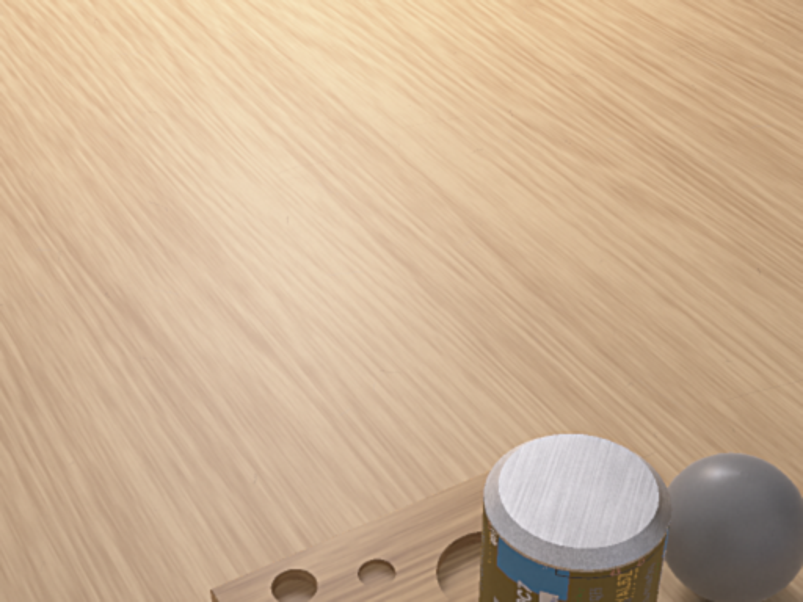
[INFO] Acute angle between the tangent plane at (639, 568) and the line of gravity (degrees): 0
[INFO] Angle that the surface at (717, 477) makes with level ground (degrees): 21
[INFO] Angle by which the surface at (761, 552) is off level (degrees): 62
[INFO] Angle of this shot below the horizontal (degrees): 37
